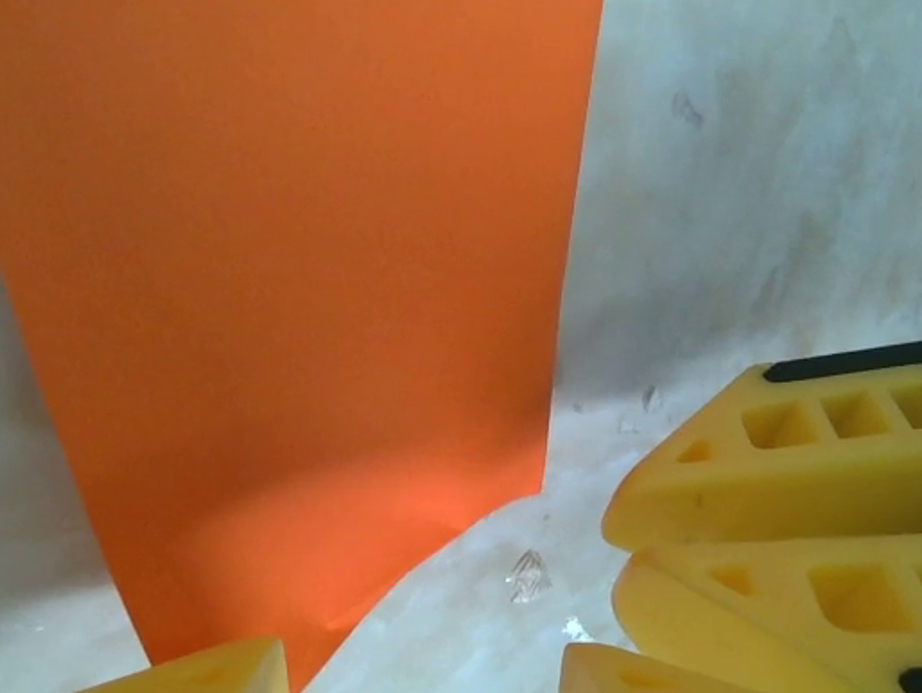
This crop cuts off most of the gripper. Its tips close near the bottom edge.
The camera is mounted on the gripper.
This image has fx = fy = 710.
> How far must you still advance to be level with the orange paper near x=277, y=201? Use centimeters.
3 centimeters
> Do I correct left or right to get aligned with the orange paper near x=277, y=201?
Left
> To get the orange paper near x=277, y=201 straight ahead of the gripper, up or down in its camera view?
Up
